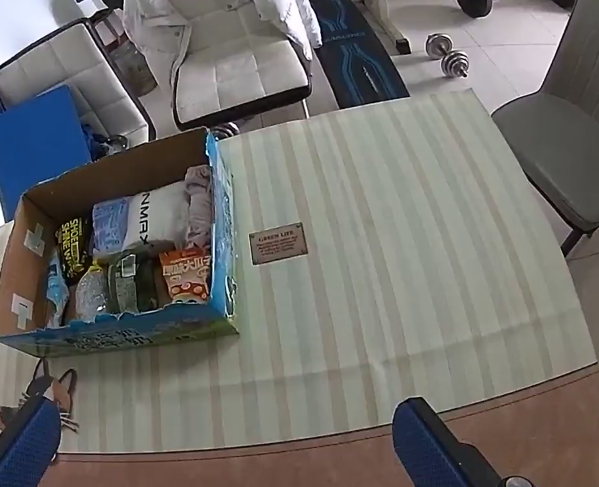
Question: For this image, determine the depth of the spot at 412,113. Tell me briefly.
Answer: 673 mm, roughly.

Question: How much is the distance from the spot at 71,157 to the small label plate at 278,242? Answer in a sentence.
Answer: I get 829 mm.

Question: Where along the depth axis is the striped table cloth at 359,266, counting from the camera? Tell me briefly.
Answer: 560 mm or so.

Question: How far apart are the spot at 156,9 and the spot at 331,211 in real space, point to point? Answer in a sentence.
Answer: I'd say 1162 mm.

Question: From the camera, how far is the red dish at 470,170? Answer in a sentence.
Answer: I don't see any red dish in this image.

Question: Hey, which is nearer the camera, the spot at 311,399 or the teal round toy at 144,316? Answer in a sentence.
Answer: I don't see the teal round toy anywhere in the frame.

